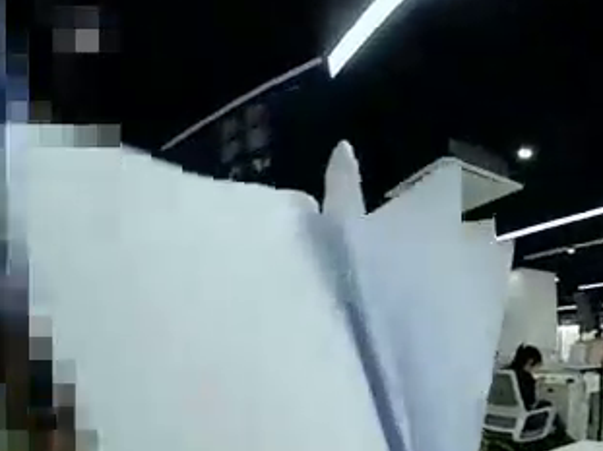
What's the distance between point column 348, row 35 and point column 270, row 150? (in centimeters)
The vector from point column 348, row 35 to point column 270, row 150 has a length of 143.9 cm.
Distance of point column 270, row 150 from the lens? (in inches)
From the lens, point column 270, row 150 is about 34.6 in away.
